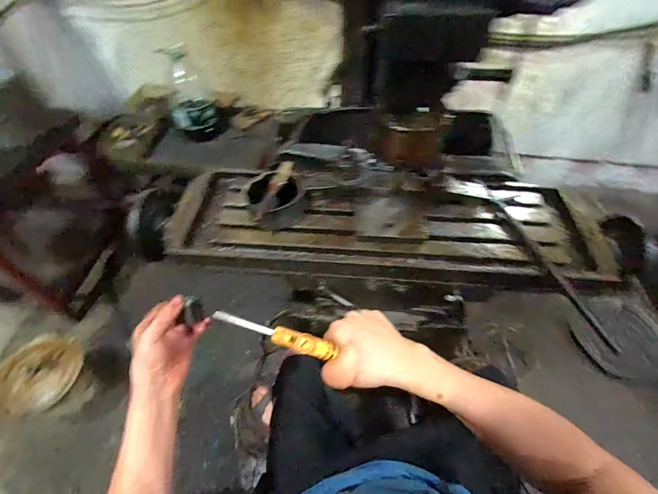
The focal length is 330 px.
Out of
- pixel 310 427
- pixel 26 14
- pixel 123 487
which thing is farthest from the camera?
pixel 26 14

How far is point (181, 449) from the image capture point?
113.3 cm

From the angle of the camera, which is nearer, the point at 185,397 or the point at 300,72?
the point at 185,397

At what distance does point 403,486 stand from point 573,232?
1.870ft

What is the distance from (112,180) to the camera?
5.155 ft

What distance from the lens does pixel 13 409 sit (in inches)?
39.47

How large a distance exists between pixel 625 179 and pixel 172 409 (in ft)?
7.580

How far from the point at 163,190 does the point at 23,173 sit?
0.529 metres

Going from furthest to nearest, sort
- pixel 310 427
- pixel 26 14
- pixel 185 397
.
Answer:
pixel 26 14 → pixel 185 397 → pixel 310 427

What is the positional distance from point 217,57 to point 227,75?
0.293ft

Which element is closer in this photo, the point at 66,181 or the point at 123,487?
the point at 123,487

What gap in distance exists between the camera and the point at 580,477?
0.991 ft

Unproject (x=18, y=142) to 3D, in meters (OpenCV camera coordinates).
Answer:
(-1.236, -0.417, 1.330)

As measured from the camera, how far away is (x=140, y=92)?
162.8cm

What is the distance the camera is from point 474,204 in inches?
25.88

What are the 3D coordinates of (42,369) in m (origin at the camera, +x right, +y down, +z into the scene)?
(-0.929, 0.398, 1.082)

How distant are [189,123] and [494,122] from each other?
125.7 cm

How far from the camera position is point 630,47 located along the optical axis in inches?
52.96

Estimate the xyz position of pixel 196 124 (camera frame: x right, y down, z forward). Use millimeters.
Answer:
(-585, -541, 1471)

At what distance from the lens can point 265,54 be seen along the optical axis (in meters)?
1.682

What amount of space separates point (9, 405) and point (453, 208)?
1.364 metres

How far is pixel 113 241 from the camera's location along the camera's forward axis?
1620mm
